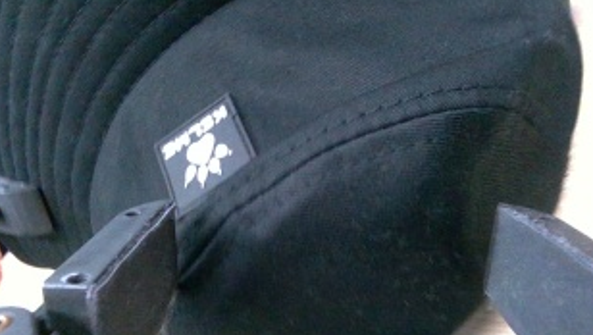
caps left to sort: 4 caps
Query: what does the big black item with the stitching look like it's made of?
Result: it looks like it's made of woven fabric.
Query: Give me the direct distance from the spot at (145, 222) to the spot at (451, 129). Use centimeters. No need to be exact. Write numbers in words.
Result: Seven centimetres
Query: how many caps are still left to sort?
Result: 4 caps
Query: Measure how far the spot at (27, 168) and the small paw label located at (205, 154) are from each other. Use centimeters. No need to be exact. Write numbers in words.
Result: Ten centimetres
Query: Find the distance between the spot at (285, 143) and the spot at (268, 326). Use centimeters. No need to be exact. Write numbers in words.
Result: Five centimetres
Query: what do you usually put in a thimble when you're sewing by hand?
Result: a fingertip
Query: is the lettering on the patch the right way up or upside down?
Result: upside down and tilted
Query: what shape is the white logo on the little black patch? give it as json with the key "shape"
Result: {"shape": "paw print"}
